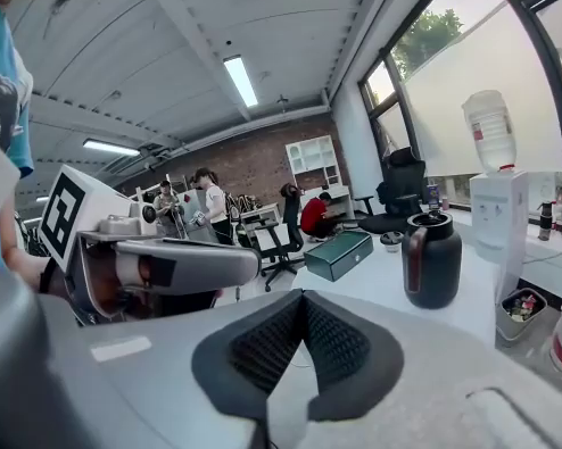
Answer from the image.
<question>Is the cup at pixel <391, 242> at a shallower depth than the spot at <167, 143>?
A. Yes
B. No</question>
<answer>A</answer>
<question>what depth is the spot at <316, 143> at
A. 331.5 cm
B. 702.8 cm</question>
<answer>A</answer>
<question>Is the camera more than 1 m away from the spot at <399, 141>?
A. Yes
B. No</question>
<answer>A</answer>
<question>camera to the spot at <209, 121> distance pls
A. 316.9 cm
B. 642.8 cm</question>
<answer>A</answer>
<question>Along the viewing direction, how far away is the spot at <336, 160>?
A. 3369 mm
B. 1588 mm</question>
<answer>A</answer>
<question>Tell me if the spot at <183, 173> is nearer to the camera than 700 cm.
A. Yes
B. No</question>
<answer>A</answer>
